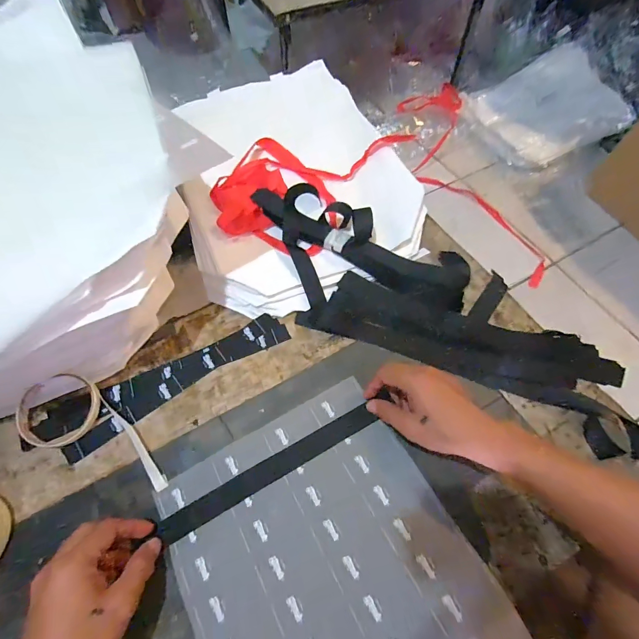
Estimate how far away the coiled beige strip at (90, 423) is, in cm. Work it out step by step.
Opposite edges: (15, 422), (166, 477)
Real size ≈ 18.4 cm
Apparent size = √((166 - 15)² + (477 - 422)²) = 161 px
Focal length ≈ 360 px
Depth = focal length × real size / apparent size = 360 × 18.4 / 161 = 41.1 cm
